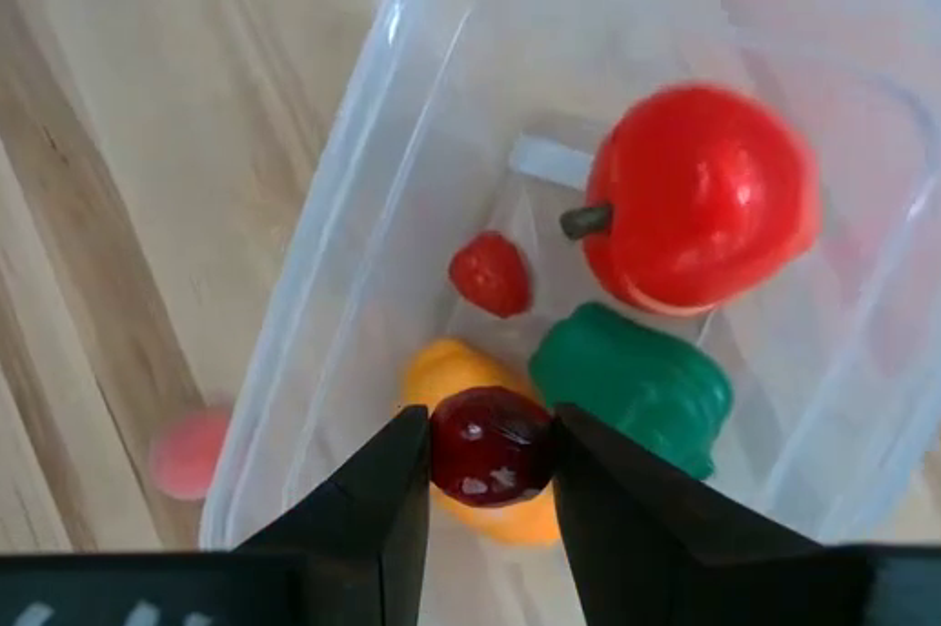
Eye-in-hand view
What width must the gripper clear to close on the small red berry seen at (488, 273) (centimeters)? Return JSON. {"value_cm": 2.9}
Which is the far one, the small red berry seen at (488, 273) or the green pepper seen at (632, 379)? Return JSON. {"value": "small red berry"}
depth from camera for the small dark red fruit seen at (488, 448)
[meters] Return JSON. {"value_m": 0.097}
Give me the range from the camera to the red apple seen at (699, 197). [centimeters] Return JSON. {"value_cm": 13.5}
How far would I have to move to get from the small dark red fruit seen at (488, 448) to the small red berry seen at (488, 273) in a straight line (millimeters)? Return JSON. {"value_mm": 93}
